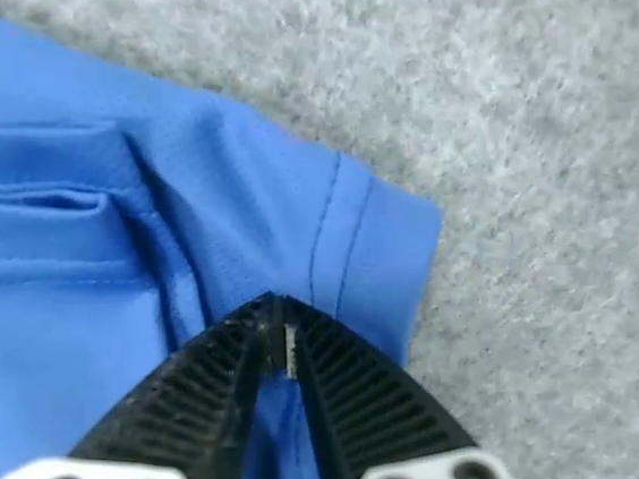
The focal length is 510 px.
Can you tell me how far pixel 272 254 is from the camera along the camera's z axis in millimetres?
121

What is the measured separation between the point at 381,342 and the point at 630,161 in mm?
75

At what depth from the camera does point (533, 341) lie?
13.6 cm

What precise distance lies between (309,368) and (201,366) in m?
0.022

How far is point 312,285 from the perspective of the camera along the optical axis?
0.123 meters

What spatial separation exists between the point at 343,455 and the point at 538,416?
0.272 ft

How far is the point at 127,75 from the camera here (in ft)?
0.352

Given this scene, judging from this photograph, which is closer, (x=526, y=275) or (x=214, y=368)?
(x=214, y=368)

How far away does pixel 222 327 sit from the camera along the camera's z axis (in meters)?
0.113

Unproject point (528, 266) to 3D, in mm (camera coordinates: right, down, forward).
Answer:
(53, 7, 130)

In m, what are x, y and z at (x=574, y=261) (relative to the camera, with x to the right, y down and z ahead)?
(0.065, 0.005, 0.131)

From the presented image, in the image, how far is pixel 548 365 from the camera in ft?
0.455

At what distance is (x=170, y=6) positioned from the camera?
4.15 inches

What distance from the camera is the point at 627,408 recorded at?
145 mm

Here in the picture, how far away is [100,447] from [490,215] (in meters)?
0.096

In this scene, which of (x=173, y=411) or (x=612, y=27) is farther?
(x=612, y=27)

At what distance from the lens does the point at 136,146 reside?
11.0cm

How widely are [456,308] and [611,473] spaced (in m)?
0.075

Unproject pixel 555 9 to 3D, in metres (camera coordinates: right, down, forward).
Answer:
(0.052, -0.050, 0.113)

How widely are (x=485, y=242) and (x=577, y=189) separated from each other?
25 millimetres

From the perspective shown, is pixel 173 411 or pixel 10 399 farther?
pixel 10 399
